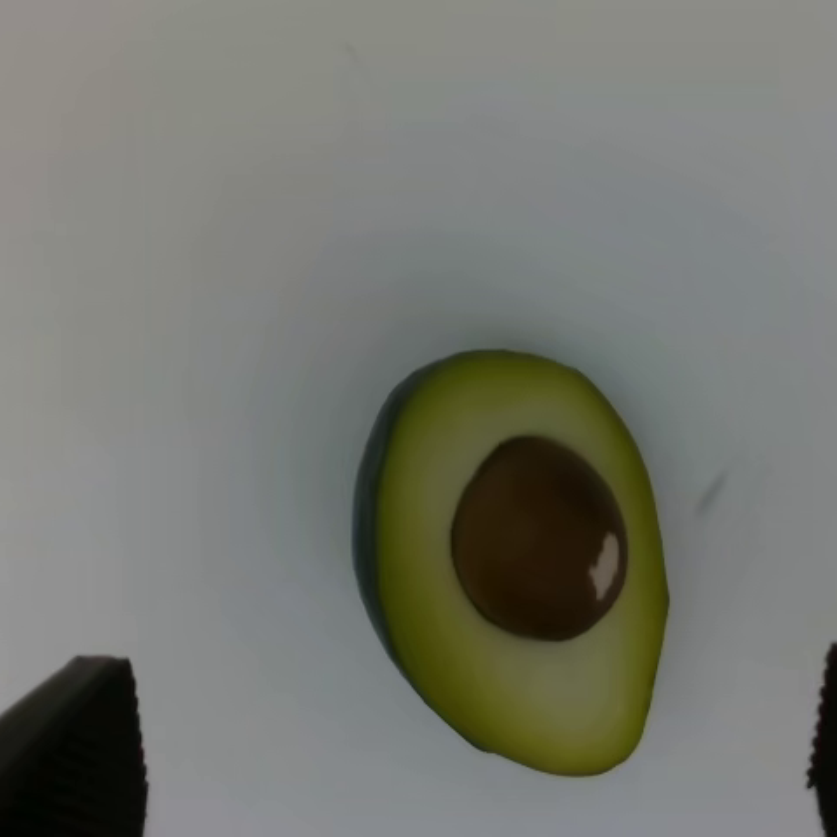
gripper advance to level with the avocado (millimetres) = 68
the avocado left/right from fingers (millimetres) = right by 8
